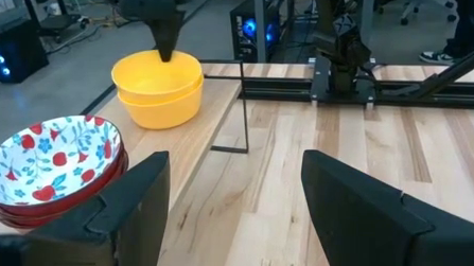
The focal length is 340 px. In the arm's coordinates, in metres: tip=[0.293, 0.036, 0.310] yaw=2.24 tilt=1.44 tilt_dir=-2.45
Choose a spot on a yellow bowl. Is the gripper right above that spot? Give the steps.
Yellow bowl: at (159, 116)
Where the gripper would land: below the picture
Gap right in the picture ≈ -0.096 m
Gap up in the picture ≈ 0.295 m
Picture right, in the arm's axes = (cos(yaw), sin(yaw)) = (cos(2.24), sin(2.24)) = (-0.620, 0.784)
Picture up, in the arm's axes = (-sin(yaw), cos(yaw)) = (-0.784, -0.620)
Move = gap right * picture right + gap up * picture up = -0.096 * (-0.620, 0.784) + 0.295 * (-0.784, -0.620) = (-0.172, -0.258) m
Goal = tip + move = (0.293, 0.036) + (-0.172, -0.258) = (0.121, -0.222) m
Length of the move = sqrt((-0.172)^2 + (-0.258)^2) = 0.310 m
Lined up (within 0.02 m)? 0.310 >= 0.02, so no
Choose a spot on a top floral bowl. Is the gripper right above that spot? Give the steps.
Top floral bowl: at (39, 170)
Where the gripper would land: below the picture
Gap right in the picture ≈ -0.199 m
Gap up in the picture ≈ 0.183 m
Picture right, in the arm's axes = (cos(yaw), sin(yaw)) = (cos(2.24), sin(2.24)) = (-0.620, 0.784)
Picture up, in the arm's axes = (-sin(yaw), cos(yaw)) = (-0.784, -0.620)
Move = gap right * picture right + gap up * picture up = -0.199 * (-0.620, 0.784) + 0.183 * (-0.784, -0.620) = (-0.020, -0.269) m
Goal = tip + move = (0.293, 0.036) + (-0.020, -0.269) = (0.273, -0.233) m
Length of the move = sqrt((-0.020)^2 + (-0.269)^2) = 0.270 m
Lined up (within 0.02 m)? 0.270 >= 0.02, so no
